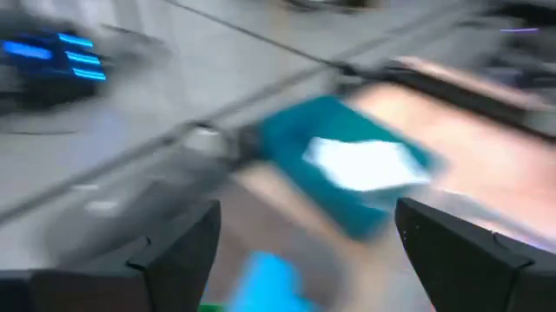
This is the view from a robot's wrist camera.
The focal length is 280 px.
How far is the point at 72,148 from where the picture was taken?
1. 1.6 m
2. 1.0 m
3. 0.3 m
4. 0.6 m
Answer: 1. 1.6 m
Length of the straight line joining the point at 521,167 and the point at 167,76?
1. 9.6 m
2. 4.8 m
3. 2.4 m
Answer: 3. 2.4 m
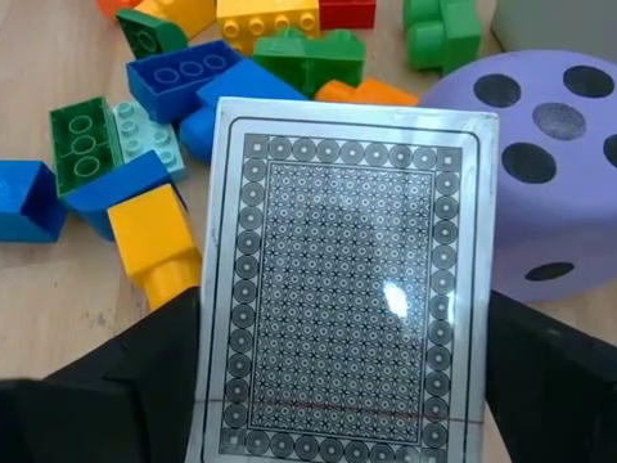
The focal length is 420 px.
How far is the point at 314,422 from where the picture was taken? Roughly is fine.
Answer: 0.1 m
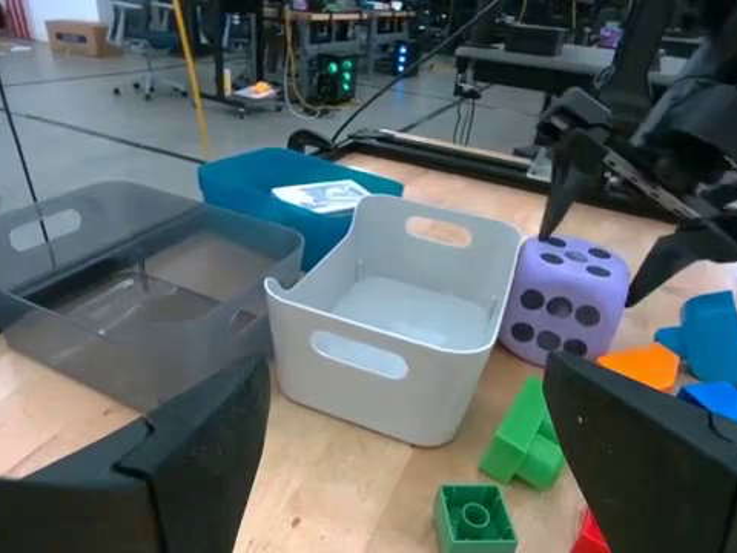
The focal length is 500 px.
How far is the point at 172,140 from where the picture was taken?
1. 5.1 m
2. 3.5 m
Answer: 2. 3.5 m
